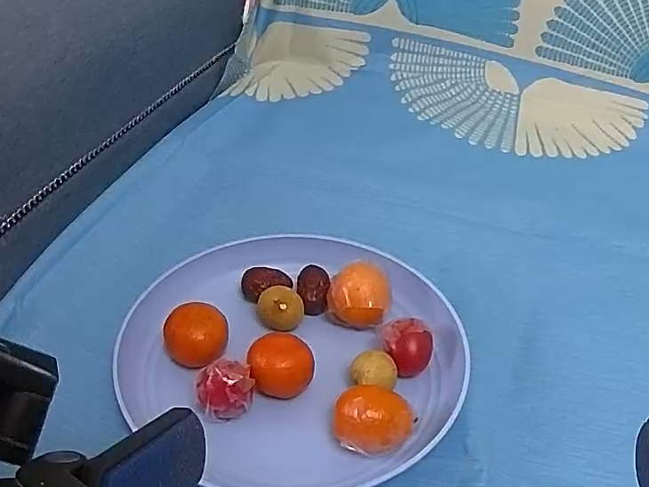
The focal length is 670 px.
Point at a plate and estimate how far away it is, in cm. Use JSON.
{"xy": [276, 454], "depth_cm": 33.1}
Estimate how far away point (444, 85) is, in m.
0.669
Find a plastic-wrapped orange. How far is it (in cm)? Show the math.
Pixel: (360, 294)
Endpoints: (359, 261), (359, 328)
Size in pixels = 328 - 261 = 67 px
Physical size ≈ 4.0 cm
Distance from the camera = focal length · physical size / size in pixels = 670 · 4.0 / 67 = 40.0 cm
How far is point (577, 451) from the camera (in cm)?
35.2
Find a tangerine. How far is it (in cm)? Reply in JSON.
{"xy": [196, 330], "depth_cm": 35.9}
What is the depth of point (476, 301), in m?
0.444
